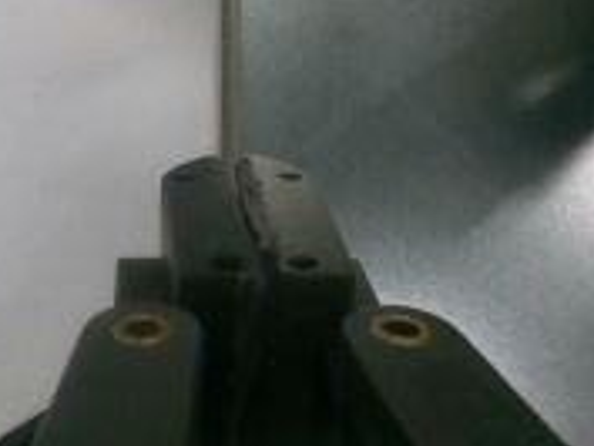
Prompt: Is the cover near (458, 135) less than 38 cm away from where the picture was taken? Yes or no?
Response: Yes

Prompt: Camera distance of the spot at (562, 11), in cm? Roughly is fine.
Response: Approx. 18 cm

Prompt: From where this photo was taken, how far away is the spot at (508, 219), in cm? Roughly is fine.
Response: Approx. 16 cm

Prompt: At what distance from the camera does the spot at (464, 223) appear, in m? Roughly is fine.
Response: Approx. 0.16 m

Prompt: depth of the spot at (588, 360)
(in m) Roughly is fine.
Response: Approx. 0.15 m

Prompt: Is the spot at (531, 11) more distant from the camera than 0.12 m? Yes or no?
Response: Yes

